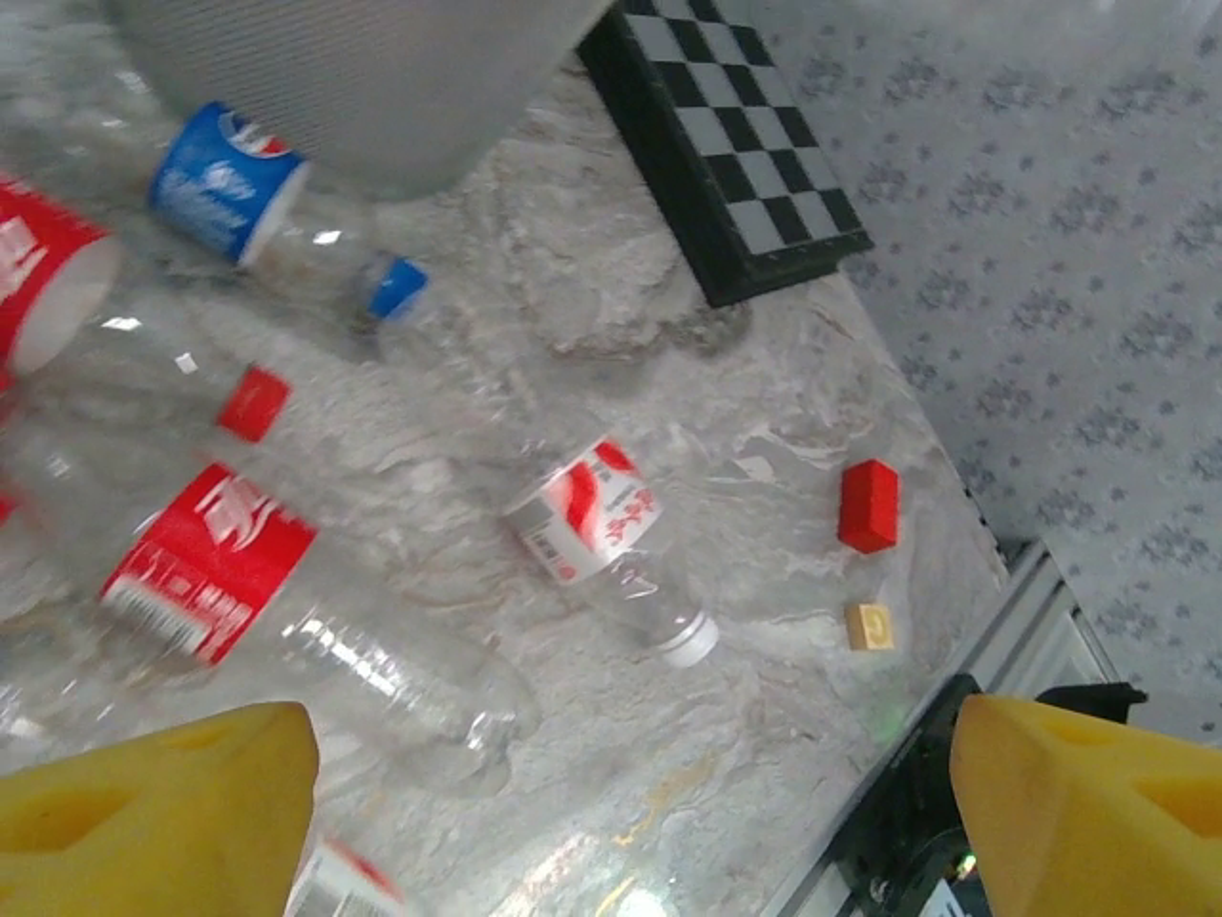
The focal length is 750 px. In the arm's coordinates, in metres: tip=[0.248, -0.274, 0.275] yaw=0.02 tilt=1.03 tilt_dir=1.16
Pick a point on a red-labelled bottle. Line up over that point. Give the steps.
Red-labelled bottle: at (212, 562)
Going straight down, the gripper lands at: (252, 791)
Offset right in the image ≈ -0.037 m
Offset up in the image ≈ 0.069 m
Image right, in the arm's axes = (cos(yaw), sin(yaw)) = (cos(0.02), sin(0.02)) = (1.000, 0.020)
Image up, in the arm's axes = (-sin(yaw), cos(yaw)) = (-0.020, 1.000)
Move = offset right · image right + offset up · image up = -0.037 · (1.000, 0.020) + 0.069 · (-0.020, 1.000) = (-0.038, 0.068) m
Target = tip + move = (0.248, -0.274) + (-0.038, 0.068) = (0.210, -0.206) m
Distance to move = √((-0.038)² + 0.068²) = 0.078 m
Lined up before the move (within 0.02 m)? 0.078 ≥ 0.02, so no
